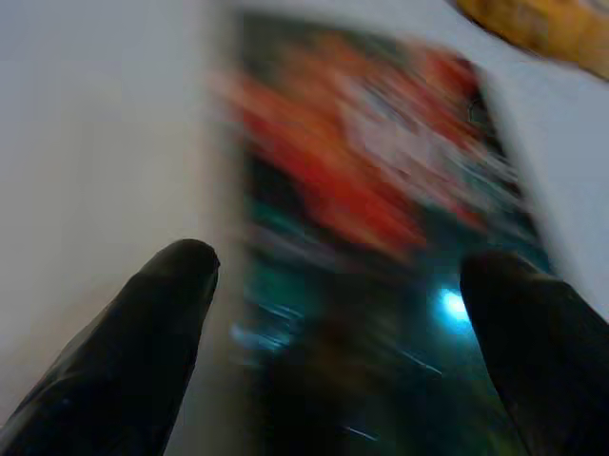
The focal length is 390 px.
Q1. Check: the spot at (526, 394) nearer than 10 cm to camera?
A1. Yes.

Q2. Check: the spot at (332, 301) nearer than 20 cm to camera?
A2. Yes.

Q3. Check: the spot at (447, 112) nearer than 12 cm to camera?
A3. No.

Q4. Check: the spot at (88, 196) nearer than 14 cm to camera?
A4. Yes.

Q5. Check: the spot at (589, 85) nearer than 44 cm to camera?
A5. Yes.

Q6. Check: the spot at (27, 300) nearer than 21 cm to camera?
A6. Yes.

